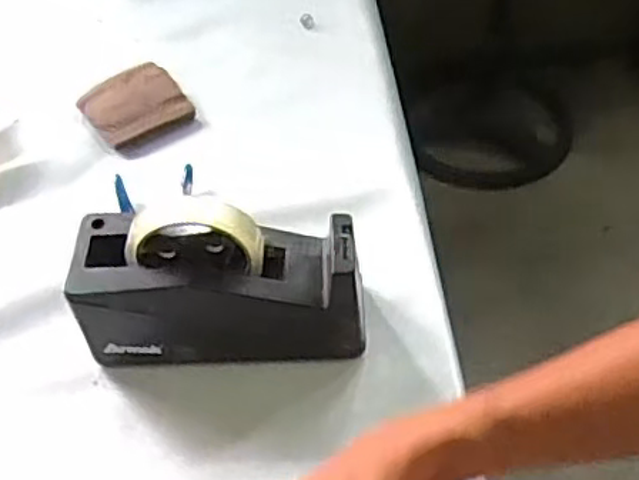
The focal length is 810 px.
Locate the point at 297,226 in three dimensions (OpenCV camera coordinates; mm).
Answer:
(-20, -12, 713)

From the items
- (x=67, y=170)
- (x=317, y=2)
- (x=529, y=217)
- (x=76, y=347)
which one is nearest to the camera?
(x=76, y=347)

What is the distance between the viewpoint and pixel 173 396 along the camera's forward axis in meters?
0.59

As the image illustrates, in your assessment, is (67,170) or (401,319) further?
(67,170)

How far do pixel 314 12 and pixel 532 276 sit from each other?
1064 millimetres

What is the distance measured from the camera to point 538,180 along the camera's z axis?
6.441ft

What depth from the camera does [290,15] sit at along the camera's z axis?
89.6cm

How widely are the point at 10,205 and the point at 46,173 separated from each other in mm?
43

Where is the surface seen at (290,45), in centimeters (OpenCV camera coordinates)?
(-3.2, -21.5, 89.0)

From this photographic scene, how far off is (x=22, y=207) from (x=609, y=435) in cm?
56.3

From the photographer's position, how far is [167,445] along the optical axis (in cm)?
57.0

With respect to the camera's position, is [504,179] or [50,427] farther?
[504,179]

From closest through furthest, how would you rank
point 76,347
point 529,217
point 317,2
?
point 76,347
point 317,2
point 529,217

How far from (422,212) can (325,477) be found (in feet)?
1.32

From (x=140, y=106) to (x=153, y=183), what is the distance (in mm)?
94

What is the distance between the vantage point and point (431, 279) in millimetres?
643

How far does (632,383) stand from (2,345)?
0.48 meters

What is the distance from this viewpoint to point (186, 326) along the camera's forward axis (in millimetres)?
567

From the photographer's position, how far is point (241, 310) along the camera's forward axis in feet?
1.83

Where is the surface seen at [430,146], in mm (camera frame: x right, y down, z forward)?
(277, -234, 2030)

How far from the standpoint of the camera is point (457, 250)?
6.001ft

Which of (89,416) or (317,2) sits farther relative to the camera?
(317,2)

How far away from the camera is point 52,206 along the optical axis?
735 mm
